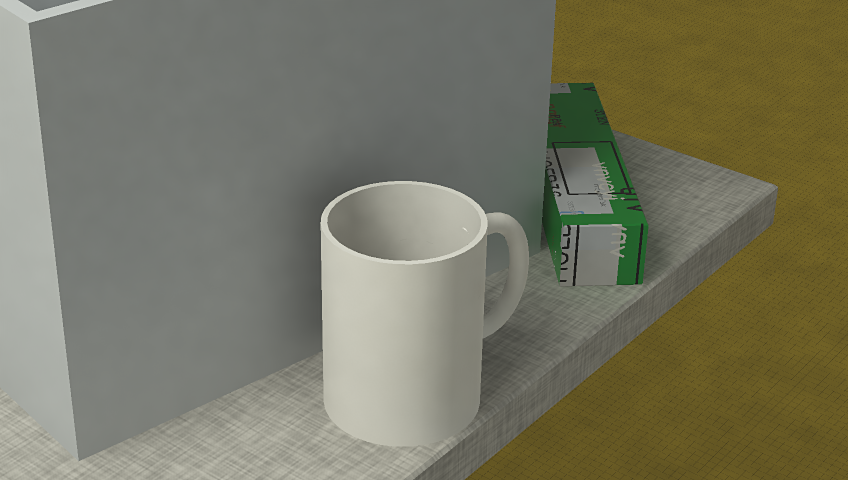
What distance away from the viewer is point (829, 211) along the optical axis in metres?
2.37

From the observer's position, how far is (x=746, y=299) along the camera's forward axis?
7.086 feet

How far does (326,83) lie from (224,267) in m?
0.10

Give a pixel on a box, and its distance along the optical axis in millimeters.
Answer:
(589, 195), 903 millimeters

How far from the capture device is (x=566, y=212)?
2.907ft

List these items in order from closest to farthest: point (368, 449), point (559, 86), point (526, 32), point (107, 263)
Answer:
point (107, 263)
point (368, 449)
point (526, 32)
point (559, 86)

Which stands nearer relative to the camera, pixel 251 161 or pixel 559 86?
pixel 251 161

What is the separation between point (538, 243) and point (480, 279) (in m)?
0.18

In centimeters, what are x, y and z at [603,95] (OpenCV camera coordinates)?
(29.9, -24.1, 269.7)

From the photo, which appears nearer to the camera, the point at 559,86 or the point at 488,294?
the point at 488,294

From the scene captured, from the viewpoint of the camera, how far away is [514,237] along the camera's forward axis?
792 millimetres

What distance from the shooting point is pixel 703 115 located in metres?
2.64

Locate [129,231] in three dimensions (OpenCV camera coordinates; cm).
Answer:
(-13.1, -0.4, 71.9)

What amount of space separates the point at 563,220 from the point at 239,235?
19.9 cm

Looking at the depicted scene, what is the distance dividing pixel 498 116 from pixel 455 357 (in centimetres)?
15.8

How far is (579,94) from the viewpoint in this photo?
3.333 ft

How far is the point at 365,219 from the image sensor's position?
0.78 m

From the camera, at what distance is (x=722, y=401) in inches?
77.19
